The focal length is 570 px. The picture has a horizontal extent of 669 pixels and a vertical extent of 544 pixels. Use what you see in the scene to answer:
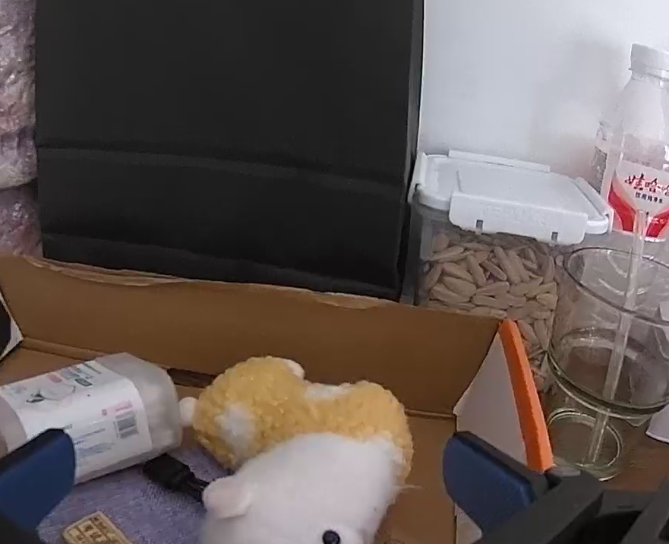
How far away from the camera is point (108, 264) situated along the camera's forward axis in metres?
0.371

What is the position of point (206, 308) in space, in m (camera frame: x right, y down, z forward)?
(-0.072, 0.020, 0.311)

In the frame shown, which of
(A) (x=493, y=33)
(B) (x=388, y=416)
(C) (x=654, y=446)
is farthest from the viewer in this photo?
(A) (x=493, y=33)

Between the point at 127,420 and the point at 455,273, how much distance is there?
19.5 cm

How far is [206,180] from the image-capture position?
1.104 ft

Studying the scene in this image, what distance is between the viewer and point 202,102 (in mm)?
319

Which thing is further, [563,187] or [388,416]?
[563,187]

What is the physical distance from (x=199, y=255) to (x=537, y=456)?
245 mm

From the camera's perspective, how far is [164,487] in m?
0.245

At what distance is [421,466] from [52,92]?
1.081ft

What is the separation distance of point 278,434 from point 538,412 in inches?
4.28

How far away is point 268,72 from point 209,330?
0.151 m

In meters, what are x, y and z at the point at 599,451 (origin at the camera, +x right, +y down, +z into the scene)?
(0.147, 0.094, 0.272)

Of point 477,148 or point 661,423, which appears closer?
point 661,423

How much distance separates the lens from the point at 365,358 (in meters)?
0.310

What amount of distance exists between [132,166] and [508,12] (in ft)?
0.925

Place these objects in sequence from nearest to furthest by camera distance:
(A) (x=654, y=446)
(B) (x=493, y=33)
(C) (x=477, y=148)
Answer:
(A) (x=654, y=446) → (B) (x=493, y=33) → (C) (x=477, y=148)

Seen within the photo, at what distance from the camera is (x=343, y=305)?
300 mm

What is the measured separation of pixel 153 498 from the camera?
0.240 metres

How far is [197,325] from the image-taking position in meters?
0.317

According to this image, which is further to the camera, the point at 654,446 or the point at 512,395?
the point at 654,446

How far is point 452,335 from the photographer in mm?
297

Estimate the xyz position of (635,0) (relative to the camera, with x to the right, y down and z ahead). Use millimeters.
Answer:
(223, -195, 332)
